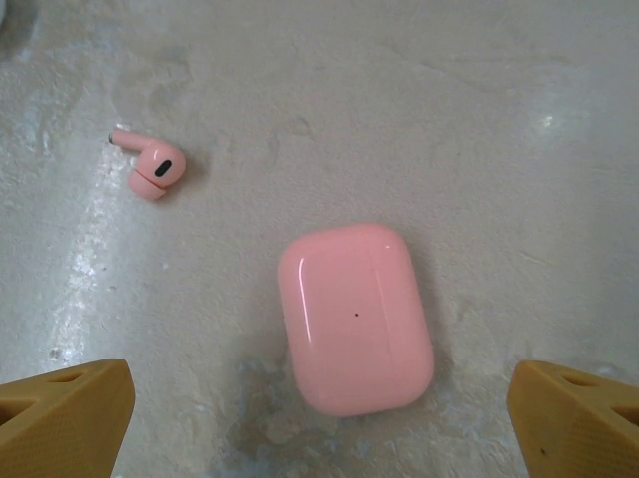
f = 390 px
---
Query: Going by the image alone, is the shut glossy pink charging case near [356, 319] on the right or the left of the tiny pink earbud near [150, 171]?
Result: right
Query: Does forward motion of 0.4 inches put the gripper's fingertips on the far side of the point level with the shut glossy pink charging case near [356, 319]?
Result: No.
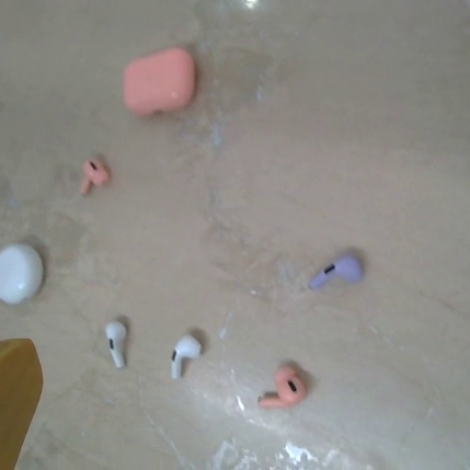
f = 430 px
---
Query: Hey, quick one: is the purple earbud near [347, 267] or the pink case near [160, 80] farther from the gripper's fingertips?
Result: pink case
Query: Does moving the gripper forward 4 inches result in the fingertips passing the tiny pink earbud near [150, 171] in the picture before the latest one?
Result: Yes.
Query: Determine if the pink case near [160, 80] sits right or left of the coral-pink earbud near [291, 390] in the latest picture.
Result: left
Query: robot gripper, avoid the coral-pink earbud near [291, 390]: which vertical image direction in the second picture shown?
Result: up
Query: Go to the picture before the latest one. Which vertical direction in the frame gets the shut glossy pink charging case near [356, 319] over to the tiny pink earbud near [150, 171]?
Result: up
